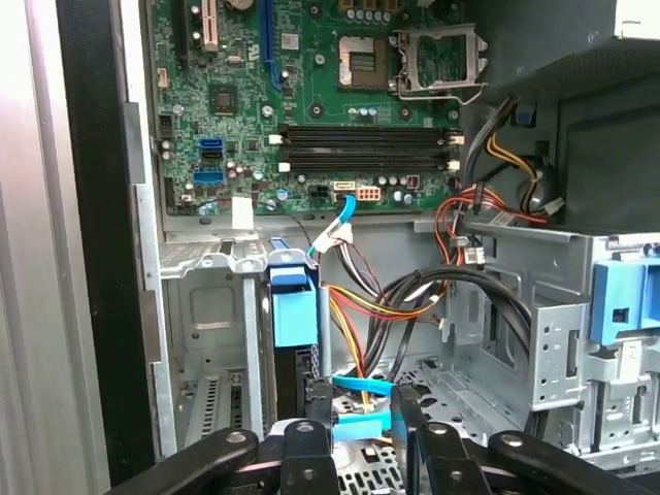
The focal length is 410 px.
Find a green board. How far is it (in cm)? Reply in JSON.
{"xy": [310, 30], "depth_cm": 31.8}
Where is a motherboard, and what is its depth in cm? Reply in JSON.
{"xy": [283, 113], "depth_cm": 32.1}
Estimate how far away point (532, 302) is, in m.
0.274
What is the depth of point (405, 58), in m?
0.331
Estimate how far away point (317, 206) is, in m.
0.335
